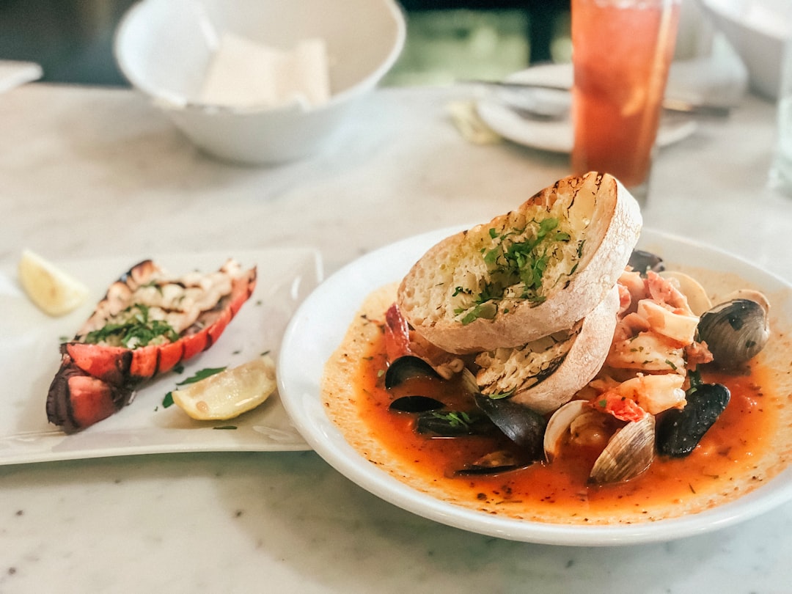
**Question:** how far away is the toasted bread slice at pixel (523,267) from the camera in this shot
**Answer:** 20.8 inches

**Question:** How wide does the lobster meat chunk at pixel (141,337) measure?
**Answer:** 2.1 inches

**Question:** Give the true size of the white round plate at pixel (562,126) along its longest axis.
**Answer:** 6.4 inches

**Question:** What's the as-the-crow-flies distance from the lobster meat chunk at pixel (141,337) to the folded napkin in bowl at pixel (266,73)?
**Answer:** 12.8 inches

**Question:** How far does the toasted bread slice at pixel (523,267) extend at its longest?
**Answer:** 4.7 inches

